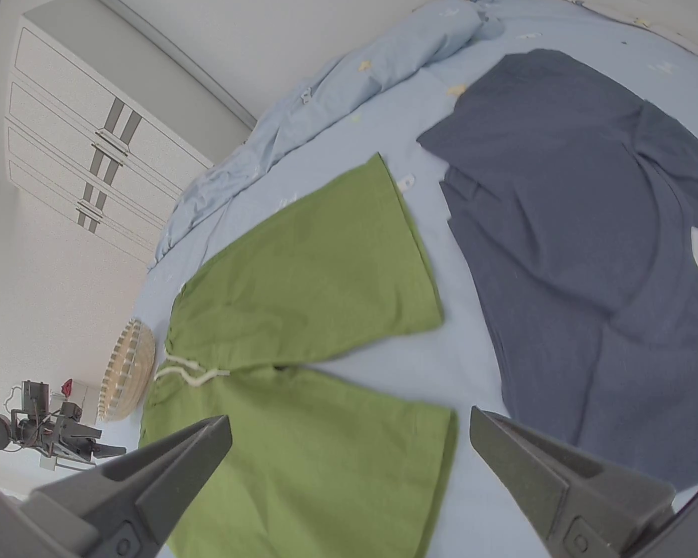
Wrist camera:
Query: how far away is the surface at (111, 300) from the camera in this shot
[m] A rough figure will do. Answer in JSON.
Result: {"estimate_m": 1.89}
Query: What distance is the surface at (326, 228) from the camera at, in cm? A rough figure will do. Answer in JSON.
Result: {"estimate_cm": 32}
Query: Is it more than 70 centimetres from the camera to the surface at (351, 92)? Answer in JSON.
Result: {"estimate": false}
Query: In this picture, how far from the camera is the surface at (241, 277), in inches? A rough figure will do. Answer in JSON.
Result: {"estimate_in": 15}
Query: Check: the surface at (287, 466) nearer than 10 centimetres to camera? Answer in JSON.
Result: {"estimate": false}
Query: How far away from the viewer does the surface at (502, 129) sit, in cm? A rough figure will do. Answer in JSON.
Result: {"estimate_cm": 22}
